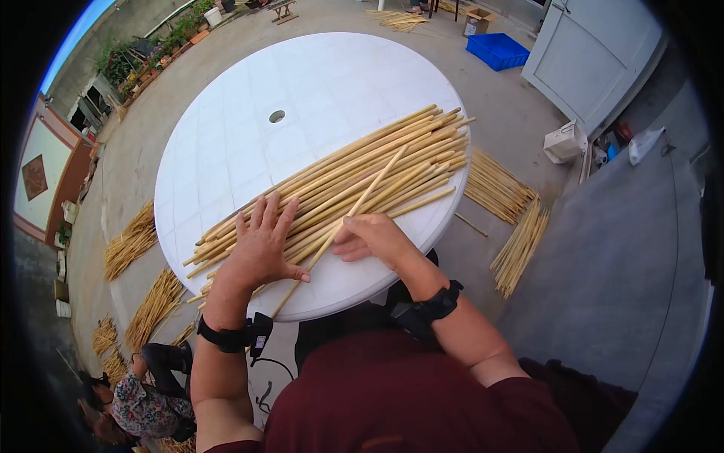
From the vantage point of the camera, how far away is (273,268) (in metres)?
0.295

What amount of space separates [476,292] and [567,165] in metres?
1.253

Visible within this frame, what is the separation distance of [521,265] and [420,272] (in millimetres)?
1115

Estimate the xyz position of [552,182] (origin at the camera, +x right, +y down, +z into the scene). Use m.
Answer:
(1.318, -0.311, 1.250)

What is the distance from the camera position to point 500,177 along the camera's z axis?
1.214m

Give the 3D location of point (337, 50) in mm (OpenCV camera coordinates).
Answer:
(-92, -540, 559)

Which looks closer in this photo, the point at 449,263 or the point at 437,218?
the point at 437,218

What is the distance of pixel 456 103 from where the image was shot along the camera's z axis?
1.595ft

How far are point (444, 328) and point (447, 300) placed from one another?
0.047 m

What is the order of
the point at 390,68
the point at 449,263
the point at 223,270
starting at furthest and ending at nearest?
the point at 449,263 → the point at 390,68 → the point at 223,270

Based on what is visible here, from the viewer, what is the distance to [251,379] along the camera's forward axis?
94.9 cm

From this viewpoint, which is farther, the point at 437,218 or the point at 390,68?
the point at 390,68

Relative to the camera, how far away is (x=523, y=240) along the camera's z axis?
3.632 ft

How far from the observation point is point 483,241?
44.85 inches

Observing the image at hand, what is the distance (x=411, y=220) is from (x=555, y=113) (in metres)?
2.205

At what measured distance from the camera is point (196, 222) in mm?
430

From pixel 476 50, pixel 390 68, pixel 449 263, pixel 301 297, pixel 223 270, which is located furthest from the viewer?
pixel 476 50

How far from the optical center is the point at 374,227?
0.320 metres

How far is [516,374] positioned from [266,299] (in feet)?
1.360

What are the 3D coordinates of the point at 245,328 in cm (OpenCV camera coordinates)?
(-17.0, 14.2, 26.8)

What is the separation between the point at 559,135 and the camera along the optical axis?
1117 mm

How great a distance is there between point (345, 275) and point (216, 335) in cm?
23.0
